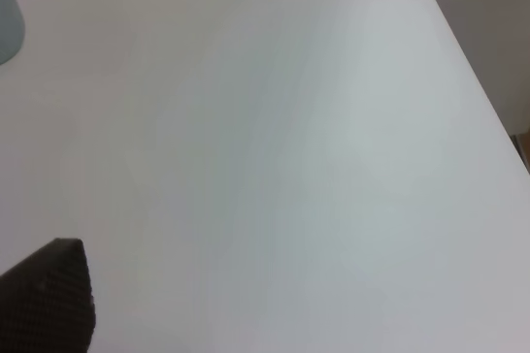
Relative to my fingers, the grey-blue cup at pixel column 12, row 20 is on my left.
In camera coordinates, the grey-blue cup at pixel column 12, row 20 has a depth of 44.9 cm.
